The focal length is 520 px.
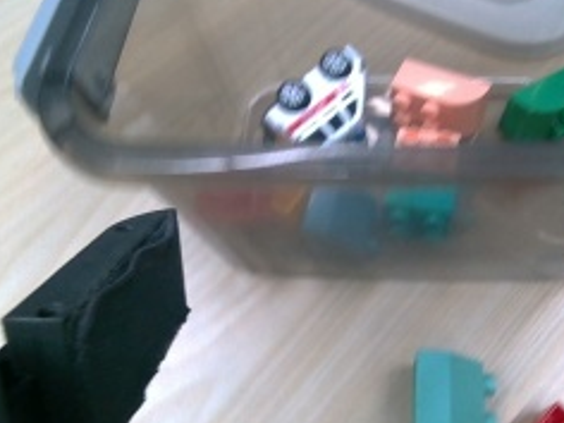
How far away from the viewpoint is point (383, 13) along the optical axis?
1.116ft

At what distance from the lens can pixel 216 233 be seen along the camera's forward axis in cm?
22.3

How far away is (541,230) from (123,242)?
15.0cm

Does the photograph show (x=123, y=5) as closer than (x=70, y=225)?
Yes

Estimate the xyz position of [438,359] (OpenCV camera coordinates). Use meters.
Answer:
(0.063, 0.059, 0.202)

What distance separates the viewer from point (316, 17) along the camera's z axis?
1.145 ft

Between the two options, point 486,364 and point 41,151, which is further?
point 41,151

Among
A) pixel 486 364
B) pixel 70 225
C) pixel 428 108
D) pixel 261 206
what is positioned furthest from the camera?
pixel 70 225

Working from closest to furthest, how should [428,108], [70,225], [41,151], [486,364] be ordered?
[486,364]
[428,108]
[70,225]
[41,151]

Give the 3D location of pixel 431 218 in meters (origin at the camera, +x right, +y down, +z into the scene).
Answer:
(0.052, 0.002, 0.175)

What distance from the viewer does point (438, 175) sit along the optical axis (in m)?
0.130

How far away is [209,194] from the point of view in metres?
0.185

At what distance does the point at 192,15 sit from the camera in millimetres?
259

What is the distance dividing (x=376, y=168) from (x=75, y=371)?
9.0 cm

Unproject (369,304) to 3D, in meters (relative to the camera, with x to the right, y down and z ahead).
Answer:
(0.043, 0.045, 0.250)

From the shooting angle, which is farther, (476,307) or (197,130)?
(197,130)

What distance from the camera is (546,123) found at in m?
0.251

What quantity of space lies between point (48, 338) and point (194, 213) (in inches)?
5.59

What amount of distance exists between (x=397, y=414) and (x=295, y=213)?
0.348 ft

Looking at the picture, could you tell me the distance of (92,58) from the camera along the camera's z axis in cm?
18.5

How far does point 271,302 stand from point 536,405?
130 millimetres

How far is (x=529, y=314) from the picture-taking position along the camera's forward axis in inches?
9.13

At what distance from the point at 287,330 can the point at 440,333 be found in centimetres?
7.3
